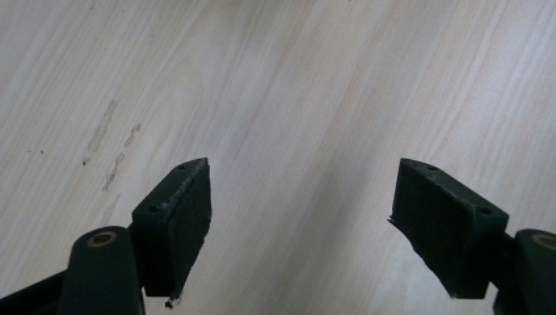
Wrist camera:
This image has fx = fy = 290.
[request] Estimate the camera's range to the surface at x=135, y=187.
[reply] 19.0 cm
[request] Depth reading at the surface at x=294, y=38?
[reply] 18.5 cm
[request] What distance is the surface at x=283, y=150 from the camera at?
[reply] 17.8 cm
